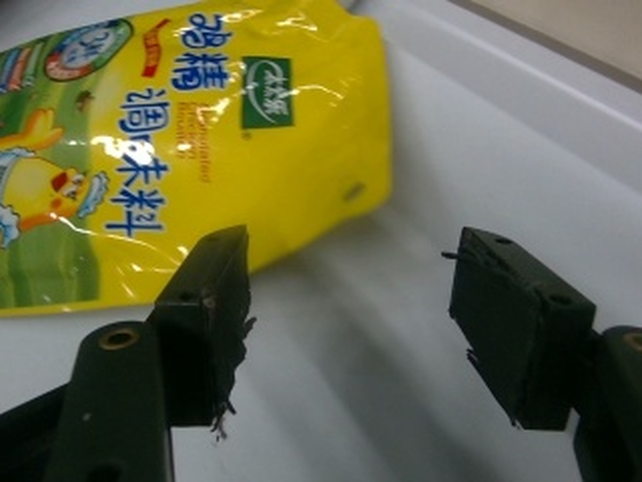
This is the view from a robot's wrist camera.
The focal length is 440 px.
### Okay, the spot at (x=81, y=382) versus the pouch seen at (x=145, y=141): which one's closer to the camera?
the spot at (x=81, y=382)

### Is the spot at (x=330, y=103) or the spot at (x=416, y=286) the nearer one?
the spot at (x=416, y=286)

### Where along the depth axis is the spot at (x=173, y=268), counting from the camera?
15.1 cm

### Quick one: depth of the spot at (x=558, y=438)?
11.4 cm

